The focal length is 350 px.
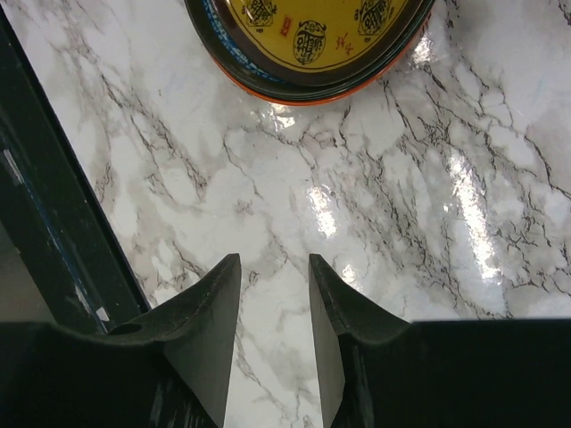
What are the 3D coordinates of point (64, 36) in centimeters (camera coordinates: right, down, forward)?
(-18.5, -14.9, 28.6)

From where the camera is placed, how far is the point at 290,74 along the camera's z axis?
204 mm

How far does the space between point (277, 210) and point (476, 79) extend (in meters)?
0.16

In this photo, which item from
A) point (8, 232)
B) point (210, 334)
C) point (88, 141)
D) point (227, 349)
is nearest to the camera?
point (210, 334)

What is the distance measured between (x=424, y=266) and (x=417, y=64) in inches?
5.37

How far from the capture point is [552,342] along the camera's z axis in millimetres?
33

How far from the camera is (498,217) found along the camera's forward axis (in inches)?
8.96

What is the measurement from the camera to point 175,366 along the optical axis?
0.215 feet

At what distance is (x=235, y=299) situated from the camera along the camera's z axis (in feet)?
0.46

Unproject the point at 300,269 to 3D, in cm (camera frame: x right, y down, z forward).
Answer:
(1.0, 4.4, 28.4)

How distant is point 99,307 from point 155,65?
25.7cm

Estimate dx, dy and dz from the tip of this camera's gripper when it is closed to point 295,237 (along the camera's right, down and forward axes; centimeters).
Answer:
(1.2, -0.3, 12.7)

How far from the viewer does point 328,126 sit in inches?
9.57

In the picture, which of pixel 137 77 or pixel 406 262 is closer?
pixel 406 262

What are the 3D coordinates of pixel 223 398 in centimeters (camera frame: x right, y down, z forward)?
(-2.1, 5.8, 11.1)

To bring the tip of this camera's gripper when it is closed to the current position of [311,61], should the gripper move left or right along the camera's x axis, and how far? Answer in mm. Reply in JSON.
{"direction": "right", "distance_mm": 19}

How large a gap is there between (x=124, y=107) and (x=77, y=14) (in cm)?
7.9

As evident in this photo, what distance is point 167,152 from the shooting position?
289mm

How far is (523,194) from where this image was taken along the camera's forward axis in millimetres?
219

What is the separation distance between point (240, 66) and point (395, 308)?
0.672 feet

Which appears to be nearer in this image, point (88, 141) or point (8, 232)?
point (88, 141)

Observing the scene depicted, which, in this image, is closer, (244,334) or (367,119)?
(367,119)

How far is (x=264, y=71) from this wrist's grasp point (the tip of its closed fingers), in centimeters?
12.4

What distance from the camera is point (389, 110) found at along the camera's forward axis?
228 mm

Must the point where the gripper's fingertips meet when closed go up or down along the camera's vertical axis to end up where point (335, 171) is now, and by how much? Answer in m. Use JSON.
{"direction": "up", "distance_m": 0.051}

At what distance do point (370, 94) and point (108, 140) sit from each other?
22.4cm

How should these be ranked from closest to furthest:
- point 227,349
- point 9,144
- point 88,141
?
point 227,349, point 88,141, point 9,144
